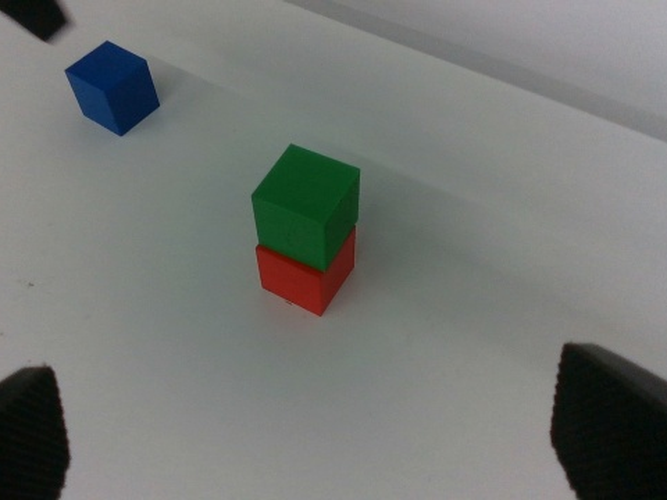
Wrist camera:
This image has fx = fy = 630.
Quick one: tapping the blue cube located at (x=110, y=77) to move it nearer the green cube located at (x=305, y=199). left or right side, as seen in the image? Format: JSON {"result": "left"}
If the wrist rolled 180 degrees so the camera is upside down, would the blue cube located at (x=110, y=77) show up to the left or right of the green cube located at (x=305, y=199)? Format: JSON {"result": "right"}
